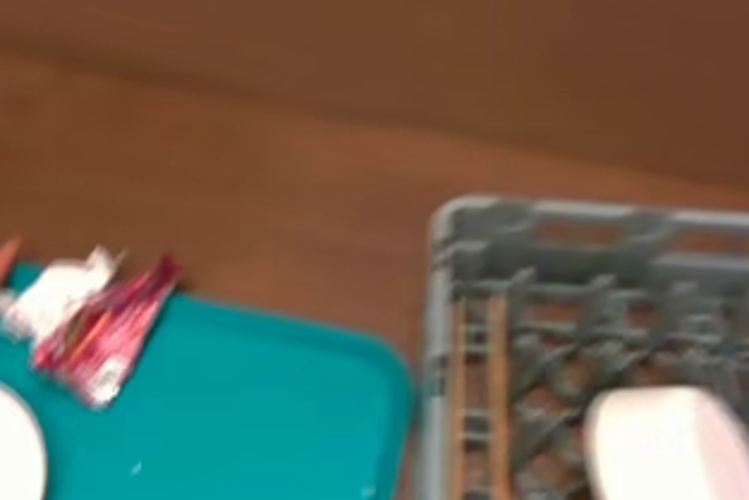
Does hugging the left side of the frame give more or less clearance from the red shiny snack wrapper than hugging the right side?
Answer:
Less.
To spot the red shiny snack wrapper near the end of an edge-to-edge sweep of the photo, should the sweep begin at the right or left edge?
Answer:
Right.
